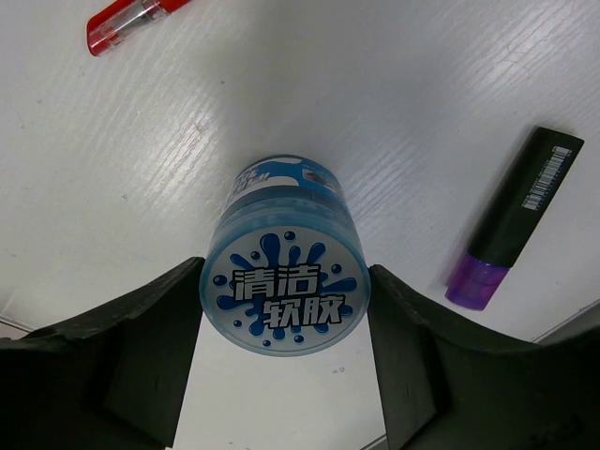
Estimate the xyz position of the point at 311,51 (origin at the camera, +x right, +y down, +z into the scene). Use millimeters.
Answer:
(5, -77, 159)

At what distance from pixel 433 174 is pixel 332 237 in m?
0.09

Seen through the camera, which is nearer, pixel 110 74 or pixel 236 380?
pixel 110 74

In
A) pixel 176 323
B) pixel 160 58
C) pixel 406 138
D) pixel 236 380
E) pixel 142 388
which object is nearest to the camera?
pixel 142 388

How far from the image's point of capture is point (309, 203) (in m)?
0.13

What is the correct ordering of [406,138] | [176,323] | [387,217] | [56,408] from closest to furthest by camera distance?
[56,408], [176,323], [406,138], [387,217]

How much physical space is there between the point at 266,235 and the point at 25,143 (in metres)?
0.14

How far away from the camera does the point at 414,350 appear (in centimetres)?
8.3

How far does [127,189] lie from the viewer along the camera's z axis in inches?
7.36

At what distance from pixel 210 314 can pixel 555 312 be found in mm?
228

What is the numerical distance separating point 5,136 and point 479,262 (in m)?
0.25

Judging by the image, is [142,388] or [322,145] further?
[322,145]

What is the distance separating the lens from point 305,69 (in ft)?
0.53

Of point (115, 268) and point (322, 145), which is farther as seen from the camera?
point (115, 268)

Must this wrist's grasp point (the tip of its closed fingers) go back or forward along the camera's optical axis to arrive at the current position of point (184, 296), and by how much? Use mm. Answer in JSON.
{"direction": "back", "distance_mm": 29}

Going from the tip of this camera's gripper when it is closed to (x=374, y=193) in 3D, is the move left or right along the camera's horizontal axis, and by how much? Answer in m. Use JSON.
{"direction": "right", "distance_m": 0.045}

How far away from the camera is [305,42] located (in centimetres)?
15.8

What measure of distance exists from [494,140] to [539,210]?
0.143ft

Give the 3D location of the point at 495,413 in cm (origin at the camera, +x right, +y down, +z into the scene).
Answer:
(2.9, 2.8, 5.5)

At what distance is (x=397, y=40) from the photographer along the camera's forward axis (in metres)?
0.16

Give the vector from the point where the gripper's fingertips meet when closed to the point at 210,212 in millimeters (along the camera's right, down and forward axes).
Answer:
(-41, -25, 45)

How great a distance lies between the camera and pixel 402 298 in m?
0.10

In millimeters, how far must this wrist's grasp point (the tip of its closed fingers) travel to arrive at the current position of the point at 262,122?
72

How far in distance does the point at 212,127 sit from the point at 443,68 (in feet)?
0.36

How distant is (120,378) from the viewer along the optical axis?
3.12 inches

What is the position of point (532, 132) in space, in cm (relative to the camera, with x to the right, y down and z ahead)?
(11.5, -4.7, 18.0)

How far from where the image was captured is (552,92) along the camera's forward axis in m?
0.17
